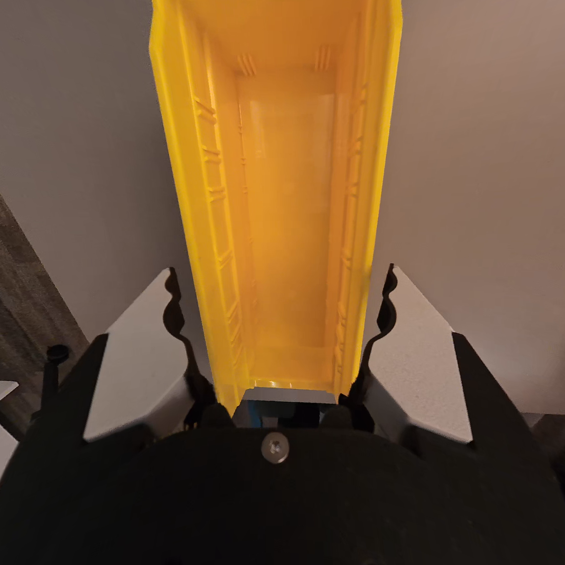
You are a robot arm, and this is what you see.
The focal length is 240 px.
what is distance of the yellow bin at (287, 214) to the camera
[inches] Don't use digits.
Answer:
Nine inches.
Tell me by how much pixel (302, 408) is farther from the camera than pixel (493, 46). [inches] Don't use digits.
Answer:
Seventeen inches.
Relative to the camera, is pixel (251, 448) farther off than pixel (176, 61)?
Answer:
No.
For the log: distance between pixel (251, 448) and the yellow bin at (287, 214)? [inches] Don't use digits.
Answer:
Eight inches.
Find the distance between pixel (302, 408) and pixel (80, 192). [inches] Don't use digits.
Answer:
Twenty-five inches.
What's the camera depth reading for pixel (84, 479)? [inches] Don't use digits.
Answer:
Two inches.
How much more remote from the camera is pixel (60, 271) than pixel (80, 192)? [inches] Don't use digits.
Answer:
Two inches.
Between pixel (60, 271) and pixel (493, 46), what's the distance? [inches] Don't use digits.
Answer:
Twenty inches.
